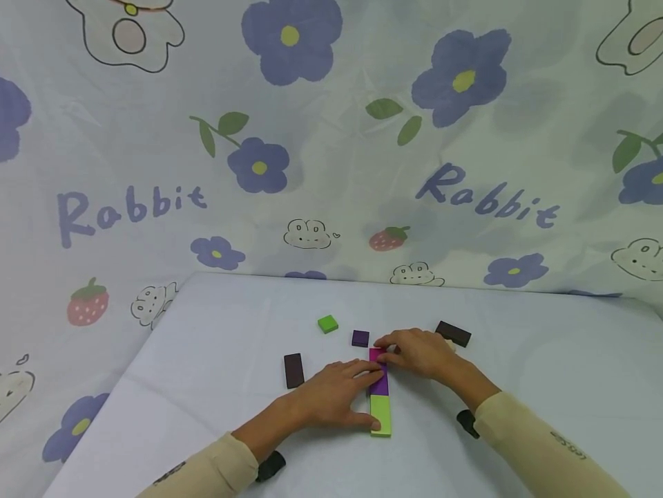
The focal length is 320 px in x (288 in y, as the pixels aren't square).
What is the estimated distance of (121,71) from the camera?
400 millimetres

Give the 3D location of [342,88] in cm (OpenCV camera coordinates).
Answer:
(1.5, -23.1, 41.6)

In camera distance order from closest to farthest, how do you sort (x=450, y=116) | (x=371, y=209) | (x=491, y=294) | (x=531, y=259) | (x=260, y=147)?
1. (x=450, y=116)
2. (x=260, y=147)
3. (x=371, y=209)
4. (x=531, y=259)
5. (x=491, y=294)

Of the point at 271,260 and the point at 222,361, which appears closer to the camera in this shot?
the point at 222,361

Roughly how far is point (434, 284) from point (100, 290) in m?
0.63

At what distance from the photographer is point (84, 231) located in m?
0.46

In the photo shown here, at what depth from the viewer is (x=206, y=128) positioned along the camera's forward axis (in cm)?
49.1

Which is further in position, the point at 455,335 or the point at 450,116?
the point at 455,335

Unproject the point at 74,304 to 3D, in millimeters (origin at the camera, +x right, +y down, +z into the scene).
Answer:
(-370, 88, 467)

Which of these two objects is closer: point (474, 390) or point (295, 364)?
point (474, 390)

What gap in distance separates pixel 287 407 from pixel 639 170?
2.071 feet

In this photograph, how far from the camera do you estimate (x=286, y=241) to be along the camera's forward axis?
0.65 m

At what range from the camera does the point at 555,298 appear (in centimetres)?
70.5

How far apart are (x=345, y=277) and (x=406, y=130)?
1.275 feet

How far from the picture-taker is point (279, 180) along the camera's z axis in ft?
1.76

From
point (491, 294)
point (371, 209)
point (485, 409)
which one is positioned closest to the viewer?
point (485, 409)

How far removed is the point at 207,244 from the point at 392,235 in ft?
1.28

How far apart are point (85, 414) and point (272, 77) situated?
63.5 cm

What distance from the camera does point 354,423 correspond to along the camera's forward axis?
45.4cm

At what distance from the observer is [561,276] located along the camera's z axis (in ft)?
2.17

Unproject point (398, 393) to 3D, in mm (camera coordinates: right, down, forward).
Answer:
(108, 261, 523)

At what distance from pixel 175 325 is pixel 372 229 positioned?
0.45 metres

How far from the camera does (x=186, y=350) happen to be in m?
0.60
